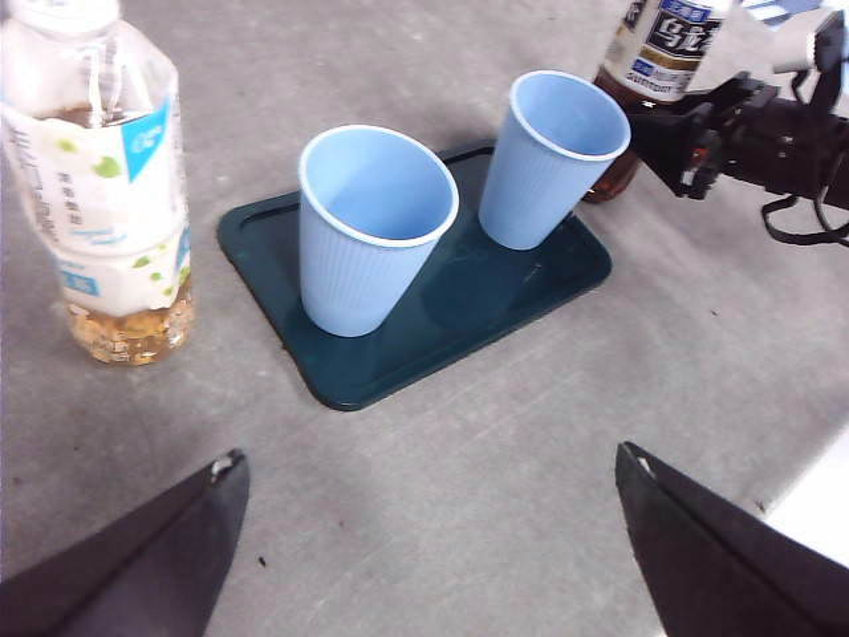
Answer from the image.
Q: What's the lateral misalignment of the tray located at [399, 360] relative to the jaws?
[A] left by 23mm [B] right by 23mm
A: [A]
